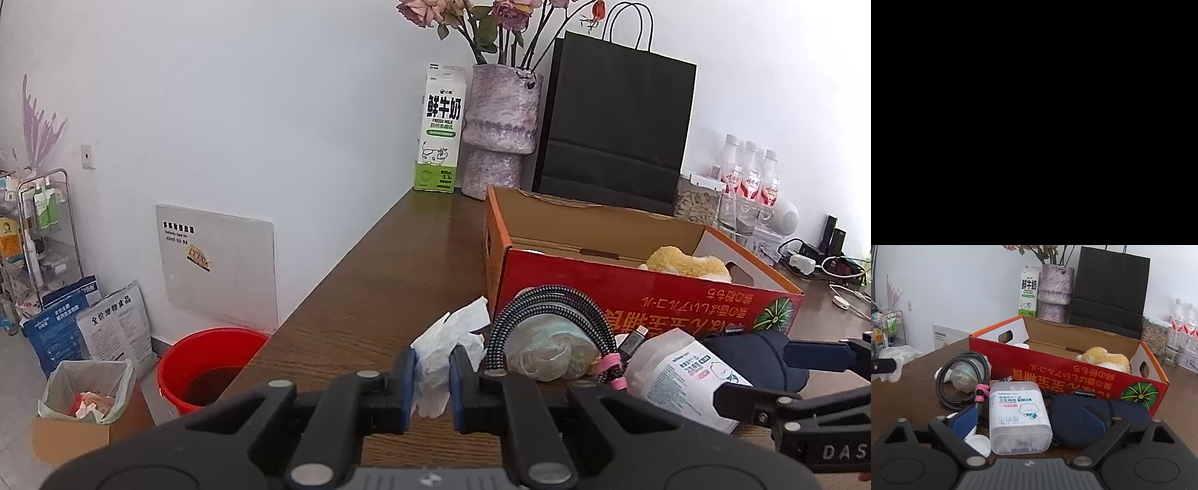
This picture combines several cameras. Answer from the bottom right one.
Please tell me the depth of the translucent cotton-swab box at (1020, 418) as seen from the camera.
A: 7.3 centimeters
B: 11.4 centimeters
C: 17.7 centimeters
C
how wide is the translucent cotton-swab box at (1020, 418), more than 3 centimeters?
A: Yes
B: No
A
